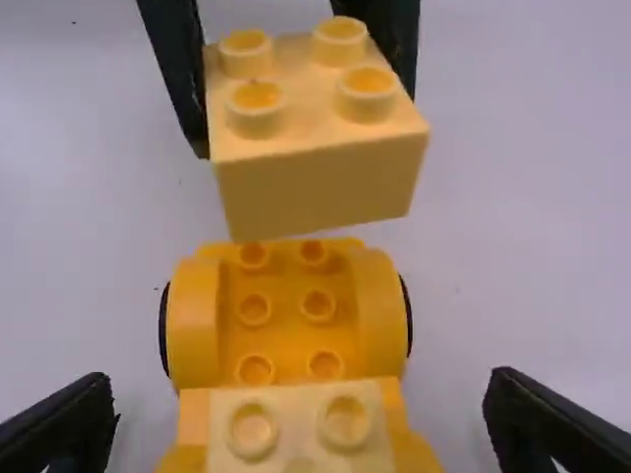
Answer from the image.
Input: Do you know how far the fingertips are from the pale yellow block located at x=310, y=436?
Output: It's 1.0 inches.
